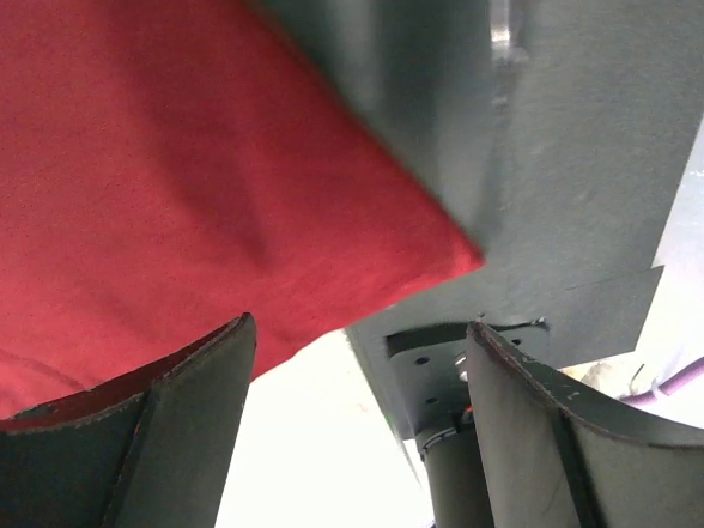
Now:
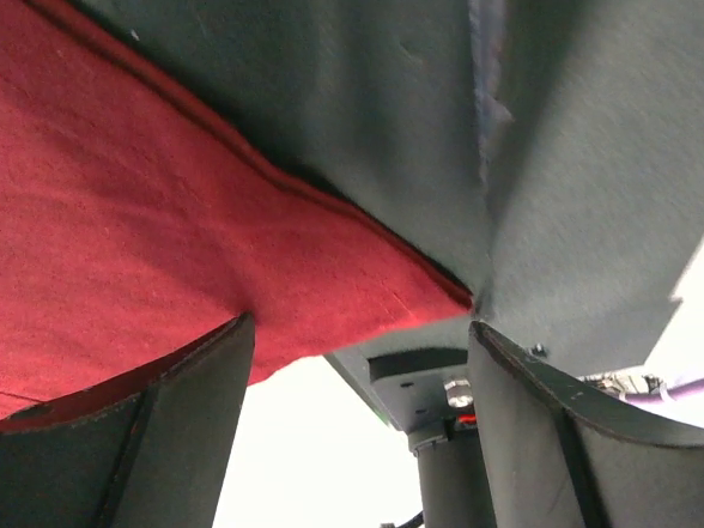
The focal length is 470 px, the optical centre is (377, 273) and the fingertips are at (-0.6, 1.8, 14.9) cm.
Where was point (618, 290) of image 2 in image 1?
[608, 252]
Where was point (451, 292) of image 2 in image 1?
[468, 247]
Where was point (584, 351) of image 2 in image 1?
[581, 327]
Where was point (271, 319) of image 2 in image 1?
[303, 281]
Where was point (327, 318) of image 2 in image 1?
[355, 280]
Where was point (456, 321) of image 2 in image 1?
[469, 286]
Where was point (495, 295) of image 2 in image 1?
[503, 254]
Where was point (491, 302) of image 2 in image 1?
[500, 263]
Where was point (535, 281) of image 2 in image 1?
[538, 239]
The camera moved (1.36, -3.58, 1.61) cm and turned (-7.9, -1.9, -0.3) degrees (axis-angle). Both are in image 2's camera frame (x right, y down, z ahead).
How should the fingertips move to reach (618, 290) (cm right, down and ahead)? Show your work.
Same point in image 1: (608, 252)
Lens distortion: small
With the camera's turn undone = (608, 252) rotated by (7.9, 1.9, 0.3) degrees = (632, 187)
Parallax in y = 187 - 290 = -103 px
Pixels from centre = 187 - 273 = -86 px
Depth = (focal length * move down - pixels from centre * move ahead) / parallax = (470 * (-3.58) - (-86) * 1.61) / (-103) = (-1682.6 - (-138.46)) / (-103) = -1544.14 / (-103) = 15.0 cm
Right of the camera = (x - centre x) * depth / focal length = (618 - 377) * 15.0 / 470 = 7.7 cm
Down from the camera = (y - centre y) * depth / focal length = (290 - 273) * 15.0 / 470 = 0.5 cm
From the fingertips = (right, down, depth) - fingertips = (7.7, 0.5, 15.0) - (-0.6, 1.8, 14.9) = (8.3, -1.3, 0.1) cm
Would closing now pinch that exact spot? no
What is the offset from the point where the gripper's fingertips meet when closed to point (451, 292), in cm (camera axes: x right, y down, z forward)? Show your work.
Same point in image 1: (468, 247)
Lens distortion: small
With the camera's turn undone = (468, 247) rotated by (7.9, 1.9, 0.3) degrees = (486, 181)
Parallax in y = 181 - 292 = -111 px
Pixels from centre = 181 - 273 = -92 px
Depth = (focal length * move down - pixels from centre * move ahead) / parallax = (470 * (-3.58) - (-92) * 1.61) / (-111) = (-1682.6 - (-148.12)) / (-111) = -1534.48 / (-111) = 13.8 cm
Right of the camera = (x - centre x) * depth / focal length = (451 - 377) * 13.8 / 470 = 2.2 cm
Down from the camera = (y - centre y) * depth / focal length = (292 - 273) * 13.8 / 470 = 0.6 cm
From the fingertips = (right, down, depth) - fingertips = (2.2, 0.6, 13.8) - (-0.6, 1.8, 14.9) = (2.8, -1.2, -1.1) cm
Would closing now pinch that exact spot? maybe
